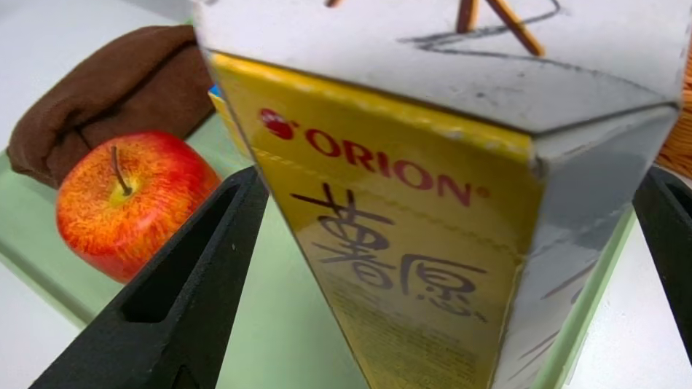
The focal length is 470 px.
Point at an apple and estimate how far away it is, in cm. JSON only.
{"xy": [142, 182], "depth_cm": 23.0}
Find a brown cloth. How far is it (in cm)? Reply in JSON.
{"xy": [135, 89], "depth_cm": 29.5}
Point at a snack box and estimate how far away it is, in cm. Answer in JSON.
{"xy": [449, 65], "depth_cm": 4.6}
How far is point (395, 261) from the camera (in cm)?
6.9
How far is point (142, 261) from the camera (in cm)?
22.3
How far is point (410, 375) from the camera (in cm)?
11.7
